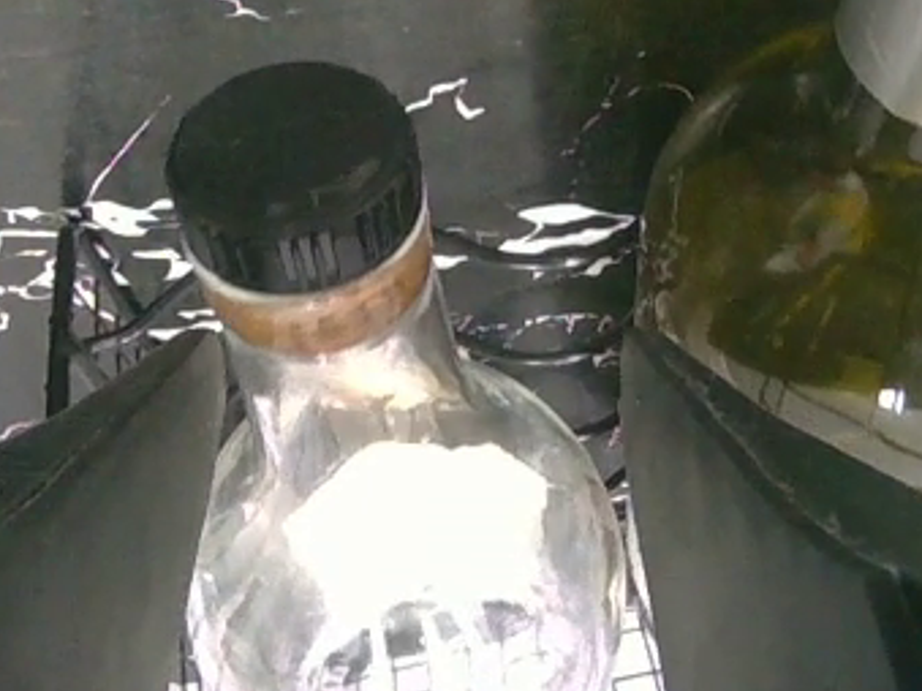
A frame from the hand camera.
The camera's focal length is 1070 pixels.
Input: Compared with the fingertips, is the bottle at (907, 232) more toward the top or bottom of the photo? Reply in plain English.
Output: The bottle at (907, 232) is nearer the top of the photo than the fingertips.
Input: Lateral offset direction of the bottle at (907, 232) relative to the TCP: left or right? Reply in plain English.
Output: Relative to the gripper, the bottle at (907, 232) is on the right.
